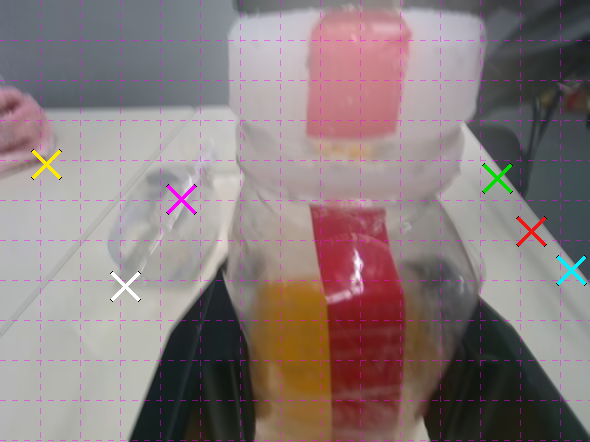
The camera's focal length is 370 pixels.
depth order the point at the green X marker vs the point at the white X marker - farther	The point at the green X marker.
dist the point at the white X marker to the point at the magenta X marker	7.8 cm.
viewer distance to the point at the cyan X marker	27.1 cm.
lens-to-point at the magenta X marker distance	27.2 cm.
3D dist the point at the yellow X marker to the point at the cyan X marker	56.7 cm.
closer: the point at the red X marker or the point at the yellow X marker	The point at the red X marker.
